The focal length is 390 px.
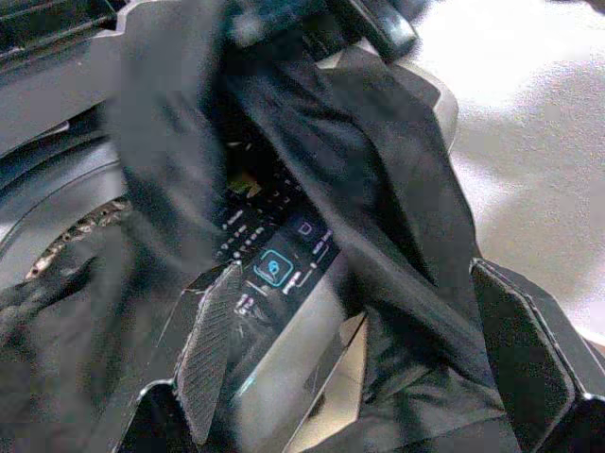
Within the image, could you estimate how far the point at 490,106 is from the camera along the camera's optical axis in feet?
2.037

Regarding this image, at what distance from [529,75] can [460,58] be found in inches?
4.09

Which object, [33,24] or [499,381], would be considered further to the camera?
[33,24]

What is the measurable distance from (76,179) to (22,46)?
5.92 inches

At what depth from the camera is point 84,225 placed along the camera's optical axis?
46.7cm

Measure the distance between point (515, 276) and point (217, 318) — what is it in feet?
0.239

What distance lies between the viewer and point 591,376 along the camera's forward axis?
6.6 centimetres

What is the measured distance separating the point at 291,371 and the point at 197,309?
0.427 feet

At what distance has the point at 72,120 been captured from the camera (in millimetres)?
408

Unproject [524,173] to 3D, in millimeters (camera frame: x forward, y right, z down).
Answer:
(656, 376, -89)

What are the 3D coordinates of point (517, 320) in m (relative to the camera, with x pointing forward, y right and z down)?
(0.082, 0.046, 0.021)

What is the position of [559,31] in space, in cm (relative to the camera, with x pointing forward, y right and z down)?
(52.1, 34.7, -26.4)

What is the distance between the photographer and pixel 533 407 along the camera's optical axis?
0.075 meters

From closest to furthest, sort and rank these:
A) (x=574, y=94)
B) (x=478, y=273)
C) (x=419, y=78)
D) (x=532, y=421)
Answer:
(x=532, y=421)
(x=478, y=273)
(x=419, y=78)
(x=574, y=94)

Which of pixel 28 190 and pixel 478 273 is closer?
pixel 478 273

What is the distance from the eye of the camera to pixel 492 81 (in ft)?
1.969

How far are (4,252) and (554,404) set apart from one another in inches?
19.12

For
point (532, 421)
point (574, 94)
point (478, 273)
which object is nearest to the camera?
point (532, 421)

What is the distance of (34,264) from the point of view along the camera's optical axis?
43.2 centimetres

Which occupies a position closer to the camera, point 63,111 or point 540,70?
point 63,111

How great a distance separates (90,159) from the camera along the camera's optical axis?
445mm

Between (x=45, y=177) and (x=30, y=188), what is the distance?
0.060 feet

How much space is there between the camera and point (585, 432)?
6.8 cm
